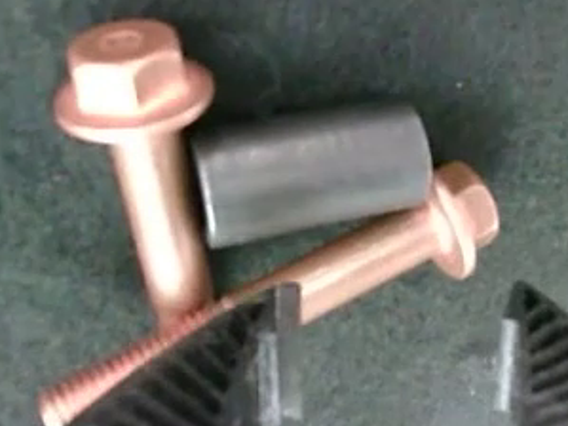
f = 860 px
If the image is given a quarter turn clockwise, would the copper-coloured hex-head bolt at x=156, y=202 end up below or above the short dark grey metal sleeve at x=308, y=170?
above
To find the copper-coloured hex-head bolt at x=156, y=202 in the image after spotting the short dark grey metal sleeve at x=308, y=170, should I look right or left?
left
